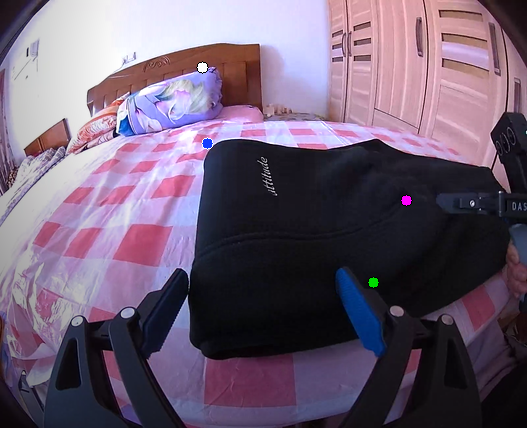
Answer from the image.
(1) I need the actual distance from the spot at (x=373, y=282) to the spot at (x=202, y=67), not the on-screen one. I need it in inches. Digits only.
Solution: 69.3
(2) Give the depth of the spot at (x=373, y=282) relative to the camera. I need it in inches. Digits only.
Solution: 4.3
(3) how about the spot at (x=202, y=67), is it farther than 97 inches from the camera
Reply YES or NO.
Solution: NO
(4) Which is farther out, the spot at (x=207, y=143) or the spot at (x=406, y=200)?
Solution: spot at (x=207, y=143)
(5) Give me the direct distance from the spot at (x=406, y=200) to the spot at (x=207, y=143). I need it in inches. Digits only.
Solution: 15.1
